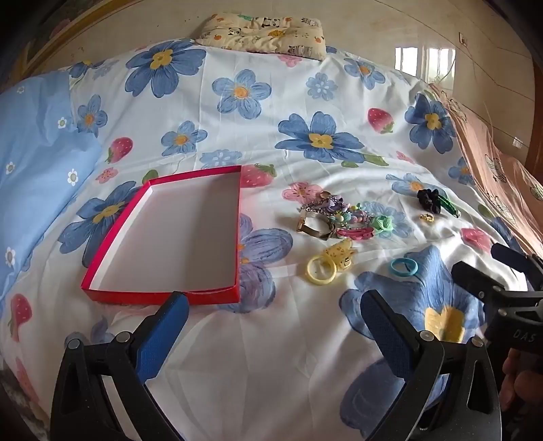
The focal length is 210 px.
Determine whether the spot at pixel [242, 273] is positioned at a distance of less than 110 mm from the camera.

No.

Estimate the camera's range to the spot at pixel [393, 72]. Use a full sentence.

Relative to the camera, the spot at pixel [393, 72] sits at a depth of 597 mm.

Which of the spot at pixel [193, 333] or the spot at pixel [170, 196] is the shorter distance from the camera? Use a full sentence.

In the depth comparison of the spot at pixel [193, 333] and the spot at pixel [170, 196], the closer one is the spot at pixel [193, 333].

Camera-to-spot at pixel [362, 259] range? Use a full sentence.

From where the picture was taken, the spot at pixel [362, 259] is about 254 mm away.

